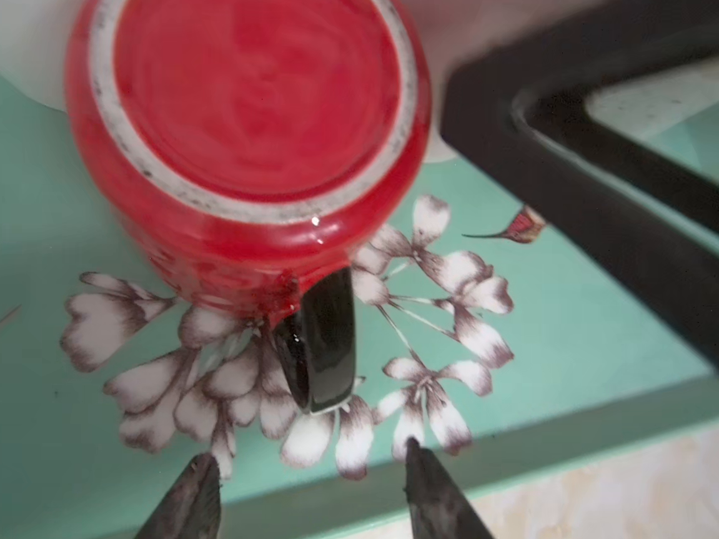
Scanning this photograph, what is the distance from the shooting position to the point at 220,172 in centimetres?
8.2

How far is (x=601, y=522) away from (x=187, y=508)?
0.617 feet

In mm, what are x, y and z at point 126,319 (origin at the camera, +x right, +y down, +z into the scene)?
(-86, 17, 146)

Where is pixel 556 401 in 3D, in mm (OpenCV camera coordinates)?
(83, 53, 198)

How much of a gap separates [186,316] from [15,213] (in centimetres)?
7.2

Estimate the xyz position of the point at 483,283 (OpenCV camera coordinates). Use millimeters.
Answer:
(54, 5, 196)

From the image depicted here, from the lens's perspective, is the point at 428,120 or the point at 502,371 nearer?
the point at 428,120

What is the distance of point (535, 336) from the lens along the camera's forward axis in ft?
0.66

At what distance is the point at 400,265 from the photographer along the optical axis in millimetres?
185

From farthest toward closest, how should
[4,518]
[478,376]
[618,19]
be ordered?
[478,376], [4,518], [618,19]

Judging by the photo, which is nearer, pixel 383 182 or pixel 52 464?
pixel 383 182

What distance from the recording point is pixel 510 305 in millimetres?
198

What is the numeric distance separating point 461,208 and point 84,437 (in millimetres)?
174

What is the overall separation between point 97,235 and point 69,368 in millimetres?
46

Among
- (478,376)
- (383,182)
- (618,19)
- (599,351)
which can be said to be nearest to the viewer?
(618,19)

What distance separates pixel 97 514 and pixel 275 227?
0.12 meters

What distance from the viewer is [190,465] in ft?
0.28

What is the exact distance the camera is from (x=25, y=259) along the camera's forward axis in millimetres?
138

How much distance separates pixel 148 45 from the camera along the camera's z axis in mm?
82

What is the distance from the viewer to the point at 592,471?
0.20m

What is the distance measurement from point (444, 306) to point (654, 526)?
12.7cm

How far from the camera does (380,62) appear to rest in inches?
3.81
